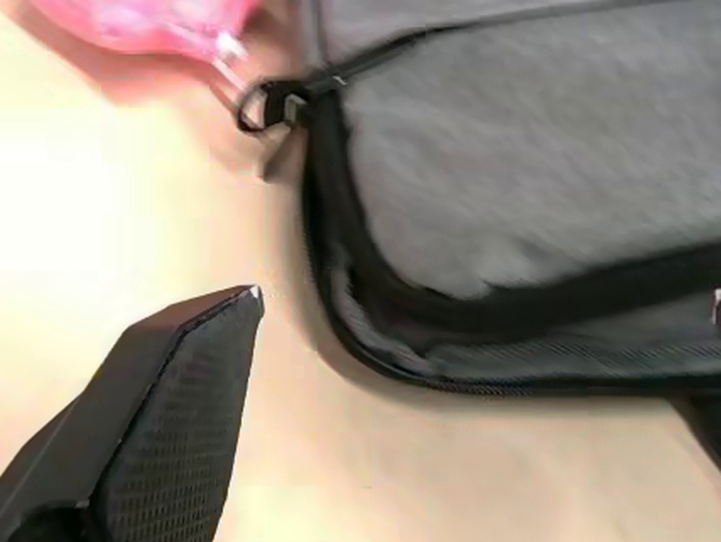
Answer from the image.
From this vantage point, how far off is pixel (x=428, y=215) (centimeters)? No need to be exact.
16 centimeters
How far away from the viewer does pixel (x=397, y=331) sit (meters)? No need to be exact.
0.17 meters
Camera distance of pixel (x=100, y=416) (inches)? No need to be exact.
3 inches
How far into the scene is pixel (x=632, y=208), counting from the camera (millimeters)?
151 millimeters
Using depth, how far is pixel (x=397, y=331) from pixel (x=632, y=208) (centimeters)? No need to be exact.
6 centimeters
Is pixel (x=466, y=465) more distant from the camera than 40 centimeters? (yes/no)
no
